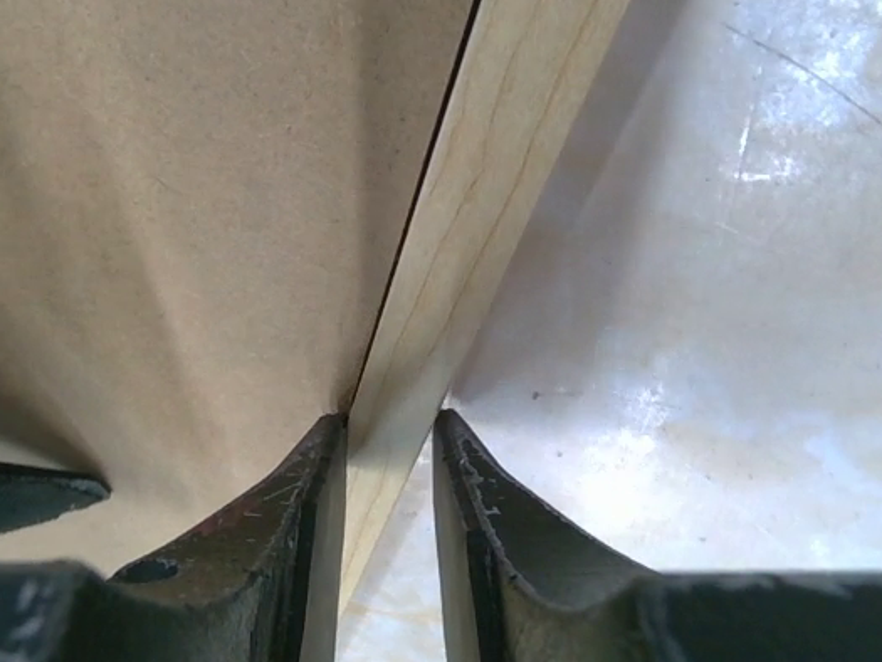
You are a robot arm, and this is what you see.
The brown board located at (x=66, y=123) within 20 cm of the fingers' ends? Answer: yes
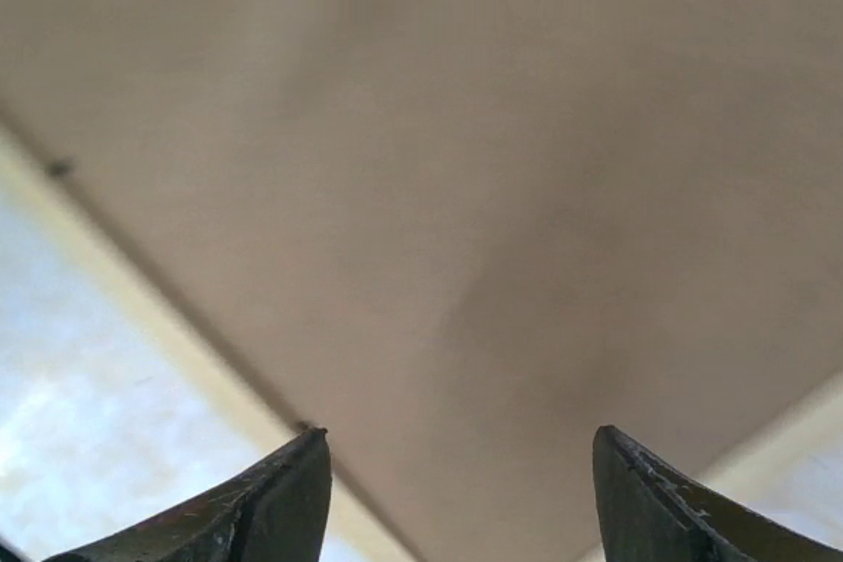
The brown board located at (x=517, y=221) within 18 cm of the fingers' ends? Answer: yes
